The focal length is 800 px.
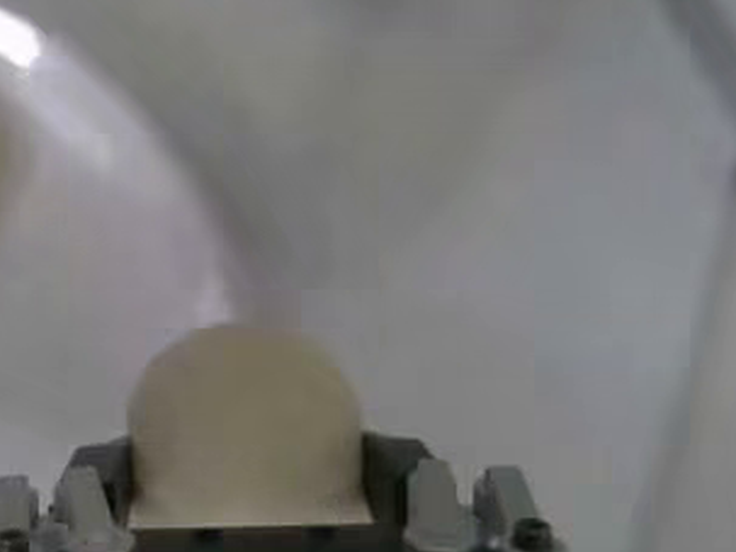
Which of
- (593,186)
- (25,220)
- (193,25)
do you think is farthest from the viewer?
(593,186)

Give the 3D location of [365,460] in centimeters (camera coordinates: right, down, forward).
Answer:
(-0.2, 5.4, 23.6)

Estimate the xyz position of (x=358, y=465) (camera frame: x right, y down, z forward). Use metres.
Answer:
(-0.004, 0.055, 0.236)

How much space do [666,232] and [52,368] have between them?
28.3cm

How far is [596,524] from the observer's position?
1.236 ft

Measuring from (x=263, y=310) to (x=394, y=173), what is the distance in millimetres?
81

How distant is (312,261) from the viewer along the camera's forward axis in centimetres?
33.1

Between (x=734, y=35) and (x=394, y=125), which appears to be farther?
(x=734, y=35)

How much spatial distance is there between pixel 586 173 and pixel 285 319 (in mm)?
156

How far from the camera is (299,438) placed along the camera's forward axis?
23.1 centimetres

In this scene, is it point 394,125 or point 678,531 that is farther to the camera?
point 678,531

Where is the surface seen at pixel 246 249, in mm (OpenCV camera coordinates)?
(-50, -11, 319)

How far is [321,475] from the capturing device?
0.229 m

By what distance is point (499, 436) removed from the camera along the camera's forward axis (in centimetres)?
36.0

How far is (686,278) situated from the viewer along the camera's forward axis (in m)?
0.401

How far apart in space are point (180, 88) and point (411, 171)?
10.4 centimetres

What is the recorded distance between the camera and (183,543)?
167mm

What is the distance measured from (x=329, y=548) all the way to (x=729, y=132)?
0.327 meters

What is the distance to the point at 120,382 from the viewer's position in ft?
0.945

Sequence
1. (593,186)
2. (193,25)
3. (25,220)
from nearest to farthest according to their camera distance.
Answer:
(25,220) → (193,25) → (593,186)

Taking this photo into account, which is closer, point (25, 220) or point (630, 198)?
point (25, 220)

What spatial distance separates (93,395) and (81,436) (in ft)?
0.053

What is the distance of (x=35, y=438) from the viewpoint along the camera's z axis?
27.9cm
